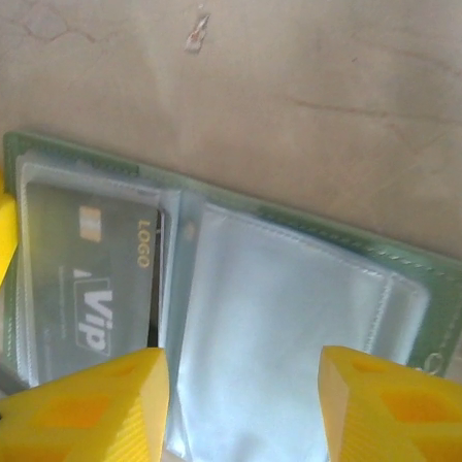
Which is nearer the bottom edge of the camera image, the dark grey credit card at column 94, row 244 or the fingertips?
The fingertips

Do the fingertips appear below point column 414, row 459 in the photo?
No

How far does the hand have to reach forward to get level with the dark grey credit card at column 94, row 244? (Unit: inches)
1.9 in

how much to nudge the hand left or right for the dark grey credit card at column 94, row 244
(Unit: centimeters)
Left: 4.8 cm

